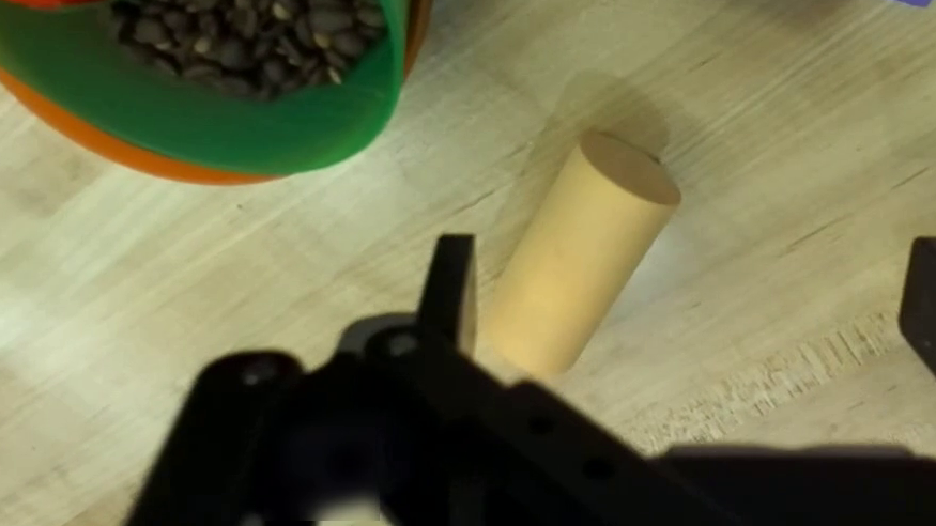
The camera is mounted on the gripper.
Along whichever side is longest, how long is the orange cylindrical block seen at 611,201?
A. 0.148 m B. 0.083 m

B.

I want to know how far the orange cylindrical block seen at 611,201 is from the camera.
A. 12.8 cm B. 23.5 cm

B.

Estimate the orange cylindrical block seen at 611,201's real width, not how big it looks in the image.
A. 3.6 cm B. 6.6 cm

A.

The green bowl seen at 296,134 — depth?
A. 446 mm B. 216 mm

B.

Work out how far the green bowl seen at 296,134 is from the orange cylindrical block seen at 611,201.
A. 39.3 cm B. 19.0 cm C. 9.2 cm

C.

